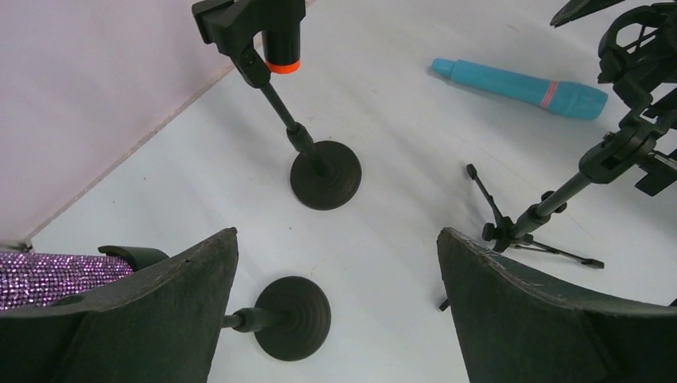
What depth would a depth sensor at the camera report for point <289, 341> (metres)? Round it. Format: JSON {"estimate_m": 0.45}
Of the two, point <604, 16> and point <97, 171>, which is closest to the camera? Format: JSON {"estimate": "point <604, 16>"}
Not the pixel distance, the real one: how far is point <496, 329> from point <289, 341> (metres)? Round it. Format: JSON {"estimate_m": 0.41}
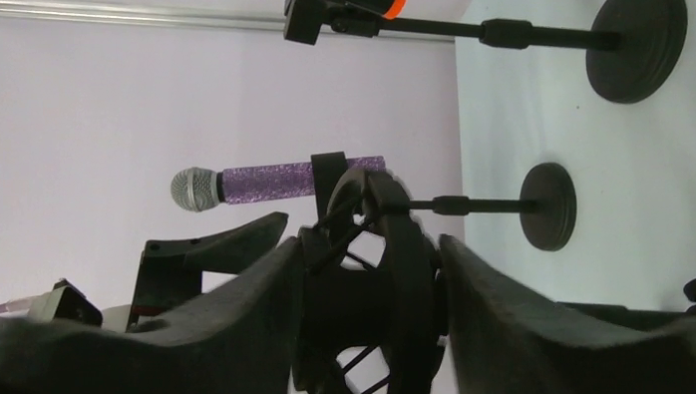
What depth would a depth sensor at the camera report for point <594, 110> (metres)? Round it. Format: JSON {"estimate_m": 0.43}
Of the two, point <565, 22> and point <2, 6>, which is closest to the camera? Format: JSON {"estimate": "point <565, 22>"}
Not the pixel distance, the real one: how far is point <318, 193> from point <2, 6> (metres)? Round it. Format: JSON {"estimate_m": 0.81}
